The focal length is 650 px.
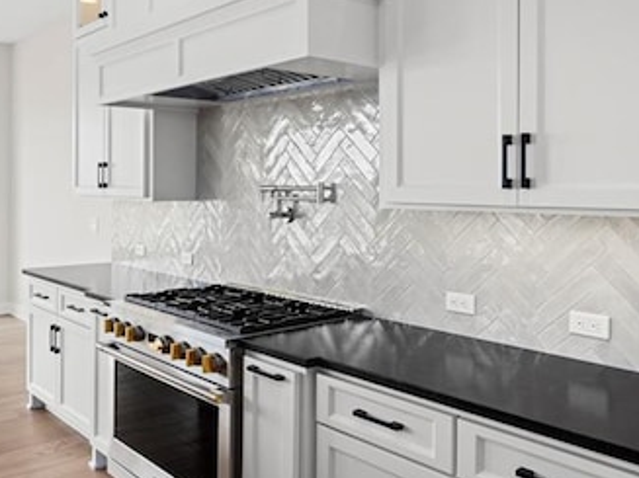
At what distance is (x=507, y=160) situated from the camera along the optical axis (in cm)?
202

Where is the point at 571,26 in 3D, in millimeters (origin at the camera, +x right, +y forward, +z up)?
(673, 1890, 585)

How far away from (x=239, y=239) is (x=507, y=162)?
1716mm

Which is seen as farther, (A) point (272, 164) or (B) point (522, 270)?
(A) point (272, 164)

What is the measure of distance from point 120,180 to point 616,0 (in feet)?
8.75

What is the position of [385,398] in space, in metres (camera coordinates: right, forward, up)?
(0.18, 2.03, -0.47)

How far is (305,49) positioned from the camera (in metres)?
2.10

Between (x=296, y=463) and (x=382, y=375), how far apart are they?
1.55 ft

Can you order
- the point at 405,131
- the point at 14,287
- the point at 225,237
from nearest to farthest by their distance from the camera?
the point at 405,131 → the point at 225,237 → the point at 14,287

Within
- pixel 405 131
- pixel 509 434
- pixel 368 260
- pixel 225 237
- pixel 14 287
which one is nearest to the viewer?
pixel 509 434

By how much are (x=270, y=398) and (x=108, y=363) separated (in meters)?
1.18

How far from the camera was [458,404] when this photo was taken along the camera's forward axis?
1.86 meters

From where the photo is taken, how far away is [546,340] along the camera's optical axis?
2348 mm

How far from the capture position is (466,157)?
2.13m

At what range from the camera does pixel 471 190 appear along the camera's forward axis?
212 centimetres

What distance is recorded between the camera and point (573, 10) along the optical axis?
188 cm

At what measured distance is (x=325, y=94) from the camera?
294 cm

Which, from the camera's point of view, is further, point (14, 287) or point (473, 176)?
point (14, 287)

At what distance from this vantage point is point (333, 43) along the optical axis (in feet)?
7.14

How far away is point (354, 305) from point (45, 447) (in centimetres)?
196

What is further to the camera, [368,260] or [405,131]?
[368,260]

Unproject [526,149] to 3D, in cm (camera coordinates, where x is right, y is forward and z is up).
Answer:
(58, 199, 26)

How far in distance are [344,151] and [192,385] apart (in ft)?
3.83
